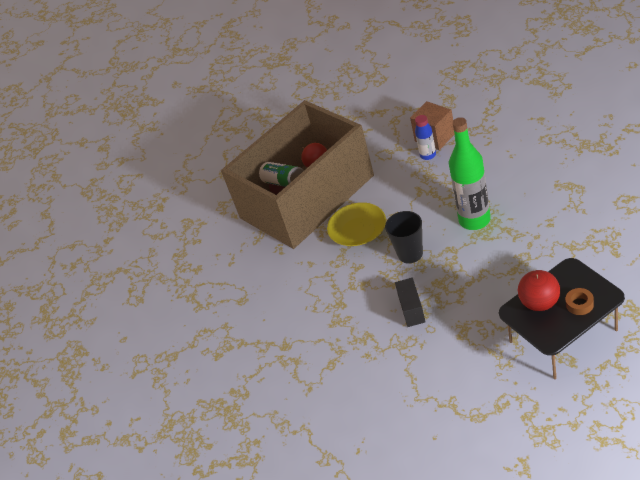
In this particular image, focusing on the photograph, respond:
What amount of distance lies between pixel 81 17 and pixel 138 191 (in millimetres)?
1017

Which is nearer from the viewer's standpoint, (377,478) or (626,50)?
(377,478)

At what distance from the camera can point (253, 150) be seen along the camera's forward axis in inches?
94.08

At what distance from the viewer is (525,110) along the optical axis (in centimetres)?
251.0

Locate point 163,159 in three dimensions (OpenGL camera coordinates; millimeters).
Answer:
(-439, 226, -2708)

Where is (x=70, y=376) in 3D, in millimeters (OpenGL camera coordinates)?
(-577, -316, -2233)

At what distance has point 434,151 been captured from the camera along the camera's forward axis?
245.7cm

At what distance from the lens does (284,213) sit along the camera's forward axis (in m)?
2.273

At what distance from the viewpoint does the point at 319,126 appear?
2.478 metres

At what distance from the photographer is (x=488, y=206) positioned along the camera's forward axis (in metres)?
2.243

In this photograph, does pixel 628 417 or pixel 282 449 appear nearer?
pixel 628 417

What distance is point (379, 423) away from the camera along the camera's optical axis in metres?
1.960

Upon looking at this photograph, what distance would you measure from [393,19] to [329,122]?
2.137ft

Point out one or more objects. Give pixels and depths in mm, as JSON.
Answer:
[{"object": "box", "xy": [410, 302], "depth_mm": 2086}, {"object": "can", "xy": [279, 173], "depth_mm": 2334}]

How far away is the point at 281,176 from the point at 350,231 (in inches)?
8.42

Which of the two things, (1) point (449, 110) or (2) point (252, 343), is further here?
(1) point (449, 110)

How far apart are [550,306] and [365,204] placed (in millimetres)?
623

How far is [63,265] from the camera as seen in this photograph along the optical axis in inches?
98.39
